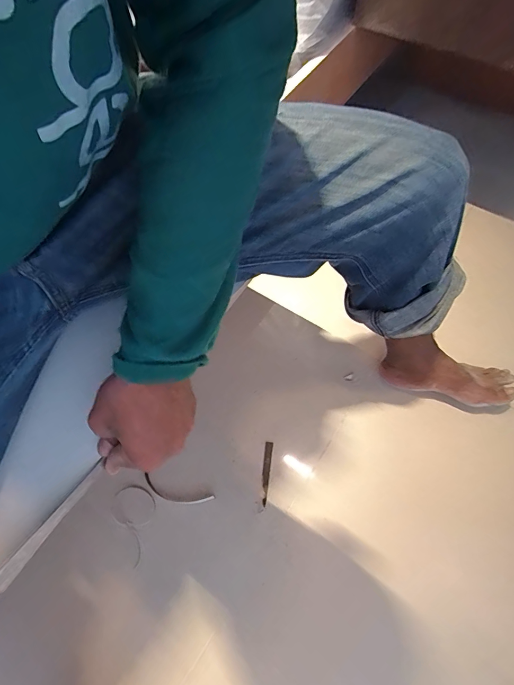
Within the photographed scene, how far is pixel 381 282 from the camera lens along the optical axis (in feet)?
1.41

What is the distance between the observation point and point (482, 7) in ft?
1.65

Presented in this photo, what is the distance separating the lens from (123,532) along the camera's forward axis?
25.38 inches

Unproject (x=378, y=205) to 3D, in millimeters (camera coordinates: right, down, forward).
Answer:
(110, -125, 330)

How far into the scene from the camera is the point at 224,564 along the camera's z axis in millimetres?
616

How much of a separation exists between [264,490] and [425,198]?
1.765 ft

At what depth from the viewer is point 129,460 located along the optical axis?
1.034ft

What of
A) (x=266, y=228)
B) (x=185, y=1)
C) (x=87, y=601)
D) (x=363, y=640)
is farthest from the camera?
(x=87, y=601)

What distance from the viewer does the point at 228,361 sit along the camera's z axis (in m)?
0.76

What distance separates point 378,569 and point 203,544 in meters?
0.29

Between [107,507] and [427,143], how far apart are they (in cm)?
71.8

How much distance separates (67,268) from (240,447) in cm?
49.2

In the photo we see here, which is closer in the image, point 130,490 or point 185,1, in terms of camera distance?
point 185,1

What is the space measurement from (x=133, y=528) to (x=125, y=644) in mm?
168

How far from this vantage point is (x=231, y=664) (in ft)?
1.84

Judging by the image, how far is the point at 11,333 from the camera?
29.9cm

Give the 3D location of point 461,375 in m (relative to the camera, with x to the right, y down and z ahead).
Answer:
(0.364, 0.058, 0.648)

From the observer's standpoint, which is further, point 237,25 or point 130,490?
point 130,490

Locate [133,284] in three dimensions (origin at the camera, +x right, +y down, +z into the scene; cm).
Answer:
(-8.7, -4.1, 25.6)

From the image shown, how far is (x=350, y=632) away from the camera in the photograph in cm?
55.6

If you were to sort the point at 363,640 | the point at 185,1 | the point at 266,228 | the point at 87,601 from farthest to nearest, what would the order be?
1. the point at 87,601
2. the point at 363,640
3. the point at 266,228
4. the point at 185,1

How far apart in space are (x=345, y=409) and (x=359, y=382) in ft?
0.21
